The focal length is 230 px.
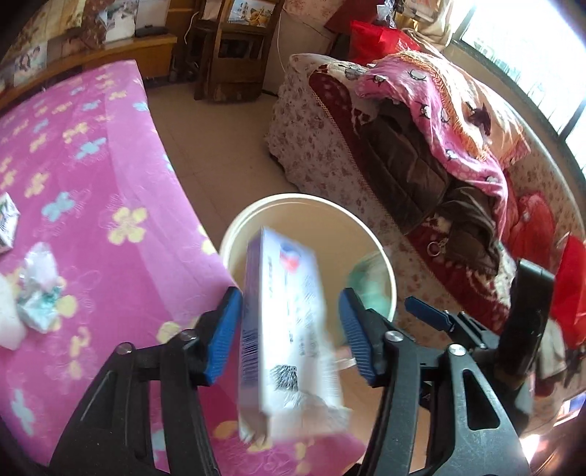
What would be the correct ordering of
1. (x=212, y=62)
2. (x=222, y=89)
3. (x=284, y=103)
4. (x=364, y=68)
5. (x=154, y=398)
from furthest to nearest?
1. (x=222, y=89)
2. (x=212, y=62)
3. (x=284, y=103)
4. (x=364, y=68)
5. (x=154, y=398)

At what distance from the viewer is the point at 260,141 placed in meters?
1.014

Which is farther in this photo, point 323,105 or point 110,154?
point 323,105

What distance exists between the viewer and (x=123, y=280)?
5.10 inches

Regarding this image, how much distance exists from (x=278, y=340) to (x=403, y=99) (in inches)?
20.57

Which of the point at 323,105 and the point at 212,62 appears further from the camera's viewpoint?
the point at 212,62

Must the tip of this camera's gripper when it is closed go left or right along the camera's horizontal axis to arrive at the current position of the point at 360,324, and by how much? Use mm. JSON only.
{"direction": "right", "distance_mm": 29}

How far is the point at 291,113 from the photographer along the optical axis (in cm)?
72.2

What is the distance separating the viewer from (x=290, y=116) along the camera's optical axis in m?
0.730

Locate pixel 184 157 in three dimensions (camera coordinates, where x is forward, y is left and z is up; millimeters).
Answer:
(808, 429, 332)

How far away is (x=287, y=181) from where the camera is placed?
0.908 meters

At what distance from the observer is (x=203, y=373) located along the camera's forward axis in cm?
6.2

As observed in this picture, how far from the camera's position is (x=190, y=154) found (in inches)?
32.65

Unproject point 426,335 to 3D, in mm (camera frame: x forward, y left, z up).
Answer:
(588, -442, -312)

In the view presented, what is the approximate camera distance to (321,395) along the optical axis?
0.271ft

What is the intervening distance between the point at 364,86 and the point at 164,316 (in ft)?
1.888

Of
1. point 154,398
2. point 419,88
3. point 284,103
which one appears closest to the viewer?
point 154,398

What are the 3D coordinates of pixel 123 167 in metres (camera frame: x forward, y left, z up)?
(0.179, 0.172, 0.075)

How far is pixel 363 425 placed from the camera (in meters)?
0.527

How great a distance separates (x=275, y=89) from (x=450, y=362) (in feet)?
5.448

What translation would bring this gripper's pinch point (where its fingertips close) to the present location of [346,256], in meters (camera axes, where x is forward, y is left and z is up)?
(0.274, -0.103, 0.004)

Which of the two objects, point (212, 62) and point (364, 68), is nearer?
point (364, 68)

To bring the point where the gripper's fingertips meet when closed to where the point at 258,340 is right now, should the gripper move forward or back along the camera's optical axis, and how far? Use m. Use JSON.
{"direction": "back", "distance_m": 0.042}

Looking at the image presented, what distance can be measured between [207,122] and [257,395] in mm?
1196

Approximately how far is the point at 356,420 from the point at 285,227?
0.664m

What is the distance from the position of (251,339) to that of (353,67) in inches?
29.14

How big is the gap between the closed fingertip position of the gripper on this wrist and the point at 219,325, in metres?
0.054
